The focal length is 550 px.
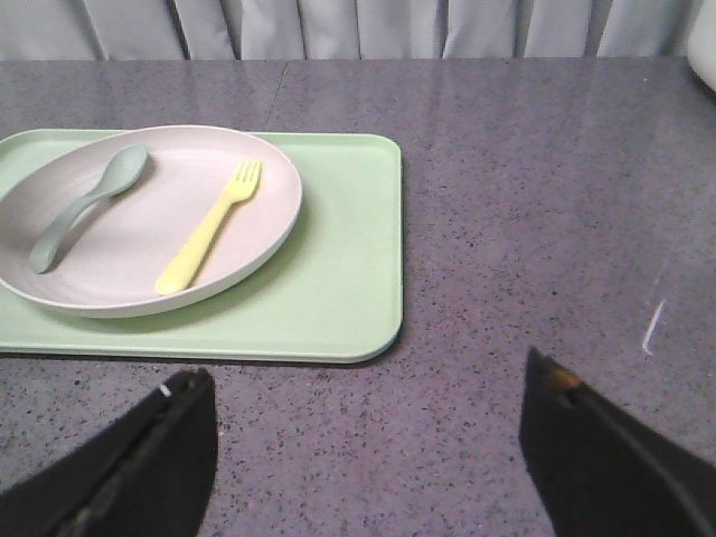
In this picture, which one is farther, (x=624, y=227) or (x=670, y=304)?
(x=624, y=227)

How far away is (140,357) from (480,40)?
1.761ft

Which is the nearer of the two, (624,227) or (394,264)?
(394,264)

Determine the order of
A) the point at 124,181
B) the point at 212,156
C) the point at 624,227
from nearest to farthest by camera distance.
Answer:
the point at 624,227
the point at 124,181
the point at 212,156

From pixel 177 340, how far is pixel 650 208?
14.62 inches

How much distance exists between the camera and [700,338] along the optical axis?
342 millimetres

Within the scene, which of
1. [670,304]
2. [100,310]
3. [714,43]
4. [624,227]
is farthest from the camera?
[714,43]

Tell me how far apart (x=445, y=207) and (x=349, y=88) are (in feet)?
0.791

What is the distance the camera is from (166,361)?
13.40 inches

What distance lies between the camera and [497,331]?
0.349 meters

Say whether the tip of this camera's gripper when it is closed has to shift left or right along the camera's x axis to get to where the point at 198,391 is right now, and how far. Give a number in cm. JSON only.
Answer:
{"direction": "left", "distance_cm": 3.3}

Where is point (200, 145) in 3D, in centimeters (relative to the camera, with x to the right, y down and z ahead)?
(-14.3, -10.2, 51.6)

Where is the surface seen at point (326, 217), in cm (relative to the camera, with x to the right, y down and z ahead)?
(-2.3, -3.0, 44.1)

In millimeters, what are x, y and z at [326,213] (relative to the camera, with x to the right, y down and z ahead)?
(-23, -34, 447)

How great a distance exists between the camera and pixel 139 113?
1.937 ft

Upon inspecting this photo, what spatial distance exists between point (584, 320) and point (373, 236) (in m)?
0.159

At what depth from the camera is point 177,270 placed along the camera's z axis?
1.286 ft

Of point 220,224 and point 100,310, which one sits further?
point 220,224

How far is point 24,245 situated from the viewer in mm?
410

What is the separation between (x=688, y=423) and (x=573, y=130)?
0.325 m

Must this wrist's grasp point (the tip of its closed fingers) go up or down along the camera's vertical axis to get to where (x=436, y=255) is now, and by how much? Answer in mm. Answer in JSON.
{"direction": "up", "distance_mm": 32}

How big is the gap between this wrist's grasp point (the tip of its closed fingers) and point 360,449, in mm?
188

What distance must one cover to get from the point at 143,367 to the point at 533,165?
361 mm

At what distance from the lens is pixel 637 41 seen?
0.666m

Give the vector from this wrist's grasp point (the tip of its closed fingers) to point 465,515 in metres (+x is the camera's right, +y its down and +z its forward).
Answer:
(0.050, 0.092, 0.148)

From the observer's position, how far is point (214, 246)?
41.7cm

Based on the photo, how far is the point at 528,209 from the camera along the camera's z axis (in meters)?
0.445
